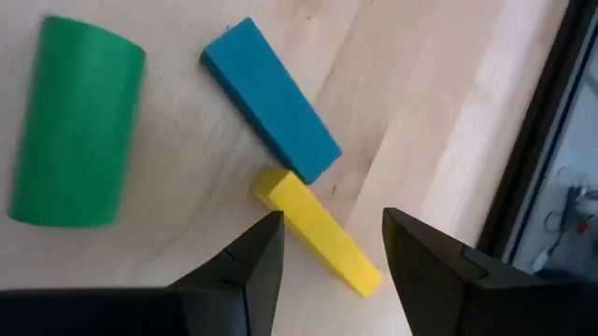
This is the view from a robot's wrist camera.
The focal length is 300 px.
**Question:** I need the width of the yellow bar located at 281,190. Answer in millimeters.
**Answer:** 16 millimeters.

**Question:** Determine the length of the green cylinder located at 88,65.
[A] 97 millimeters [B] 253 millimeters [C] 60 millimeters [D] 157 millimeters
**Answer:** C

**Question:** Can you see whether the yellow bar located at 281,190 or the green cylinder located at 88,65 is farther from the camera?
[A] the yellow bar [B] the green cylinder
**Answer:** A

**Question:** how long is the yellow bar located at 281,190
[A] 41 millimeters [B] 11 millimeters [C] 21 millimeters [D] 81 millimeters
**Answer:** D

